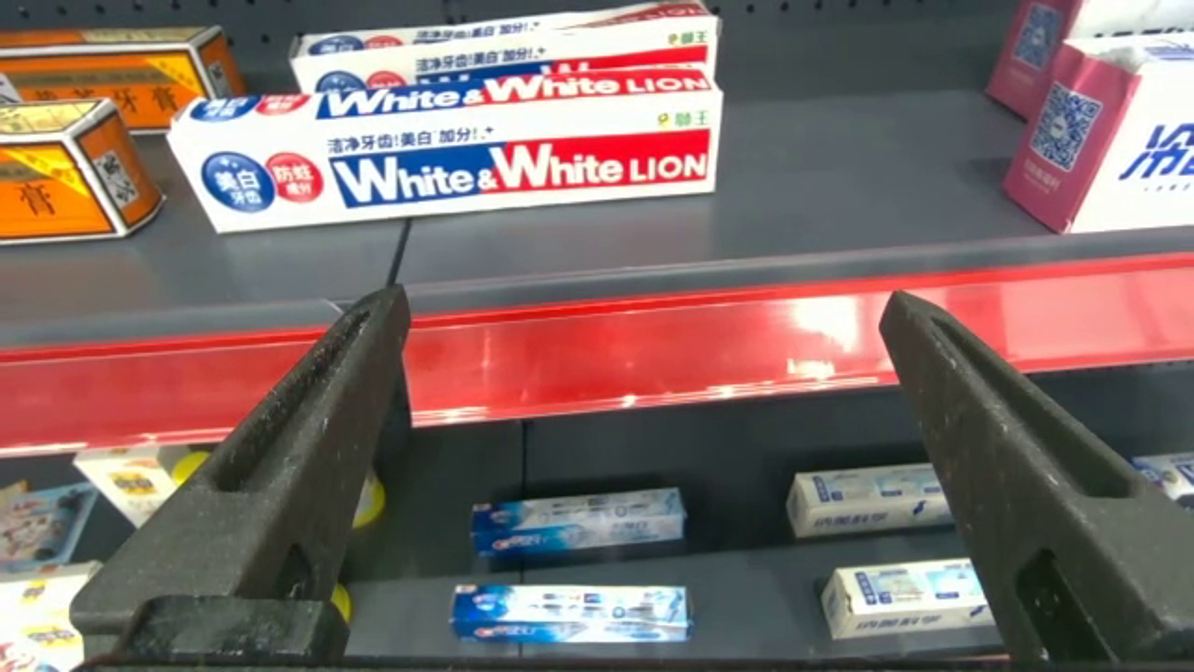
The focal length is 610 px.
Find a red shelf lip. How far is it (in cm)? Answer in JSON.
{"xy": [648, 351], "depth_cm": 22.1}
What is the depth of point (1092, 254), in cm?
22.5
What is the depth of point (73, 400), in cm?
21.6
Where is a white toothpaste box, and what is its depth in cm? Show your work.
Pixel: (657, 34)
Opposite edges: (291, 53), (716, 37)
Apparent size = √((716 − 291)² + (53 − 37)²) = 425 px
Actual size ≈ 21.3 cm
Depth = focal length × actual size / apparent size = 610 × 21.3 / 425 = 30.6 cm
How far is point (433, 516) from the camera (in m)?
0.637
